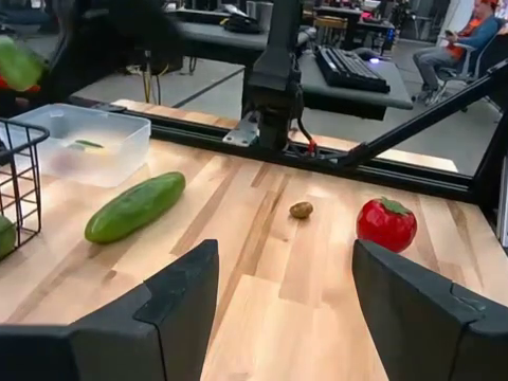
Measured from the fingertips, the dark red tomato seen at (385, 221) is 31.2 cm away.
With the gripper as reference, the green fruit seen at (143, 202) sits to the left.
Only counting the approach direction, the green fruit seen at (143, 202) is forward of the fingertip plane by 28.6 cm.
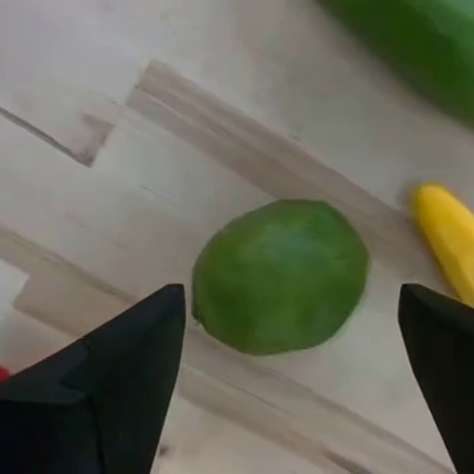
Measured from the fingertips, the green lime seen at (281, 267) is 1.1 cm away.
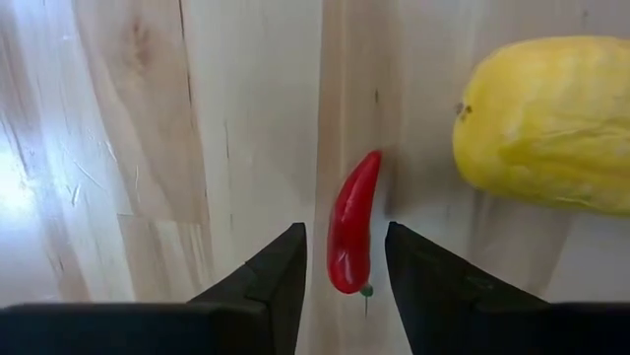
Measured from the fingertips, the red pepper seen at (348, 228) is 0.3 cm away.
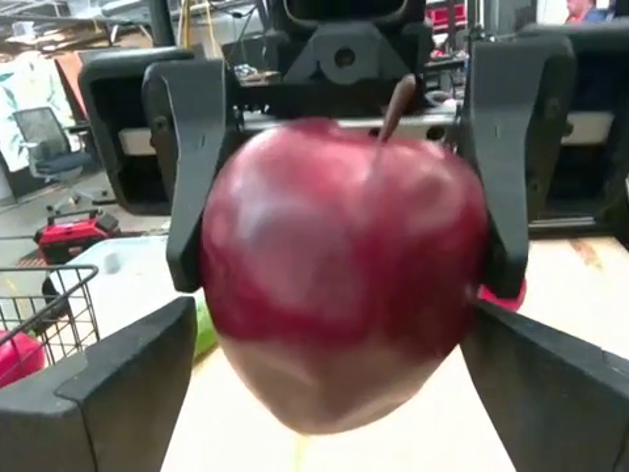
Measured from the fingertips, the dark red apple seen at (346, 227) is 4.2 cm away.
